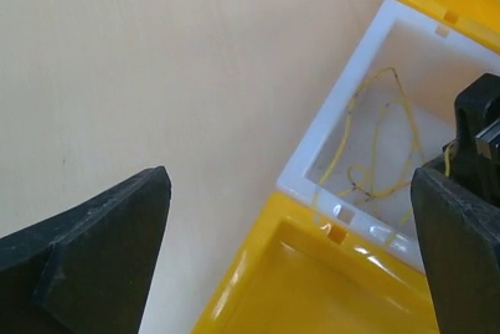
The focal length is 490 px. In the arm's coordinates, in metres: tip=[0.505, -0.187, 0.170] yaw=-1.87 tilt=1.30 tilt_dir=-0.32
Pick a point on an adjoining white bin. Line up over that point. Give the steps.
Adjoining white bin: at (408, 68)
Spot straight below the gripper: (281, 231)
Offset right in the image: about 0.077 m
Offset up in the image: about 0.106 m
Image right, in the arm's axes = (cos(yaw), sin(yaw)) = (cos(-1.87), sin(-1.87)) = (-0.295, -0.956)
Image up, in the arm's axes = (-sin(yaw), cos(yaw)) = (0.956, -0.295)
Move = offset right * image right + offset up * image up = 0.077 * (-0.295, -0.956) + 0.106 * (0.956, -0.295) = (0.079, -0.105) m
Goal = tip + move = (0.505, -0.187) + (0.079, -0.105) = (0.584, -0.292) m
Distance to move = sqrt(0.079^2 + (-0.105)^2) = 0.131 m
Lined up before the move (within 0.02 m)? 0.131 >= 0.02, so no
